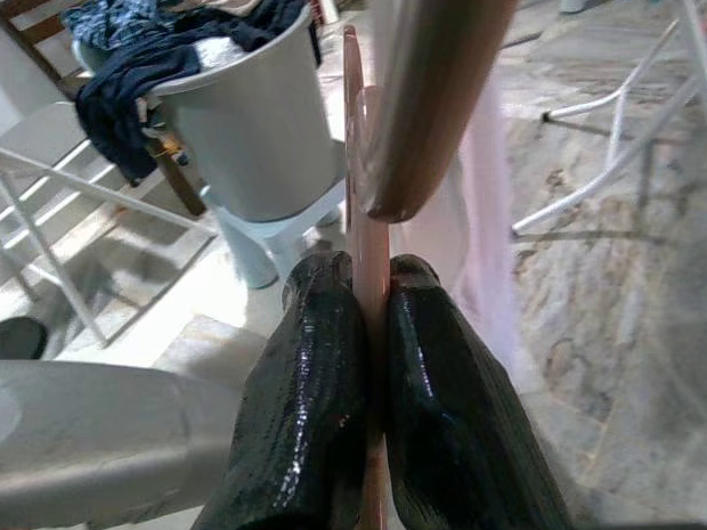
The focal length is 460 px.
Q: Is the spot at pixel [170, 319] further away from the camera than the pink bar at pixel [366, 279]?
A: Yes.
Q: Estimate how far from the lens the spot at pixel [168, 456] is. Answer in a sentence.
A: I'd say 29.7 cm.
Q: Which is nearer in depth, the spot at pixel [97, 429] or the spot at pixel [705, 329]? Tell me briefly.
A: Going with the spot at pixel [97, 429].
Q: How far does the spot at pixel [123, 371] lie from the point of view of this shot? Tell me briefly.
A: 31.6 cm, roughly.
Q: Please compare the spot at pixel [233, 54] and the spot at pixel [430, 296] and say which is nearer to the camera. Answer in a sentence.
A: The spot at pixel [430, 296] is nearer the lens.
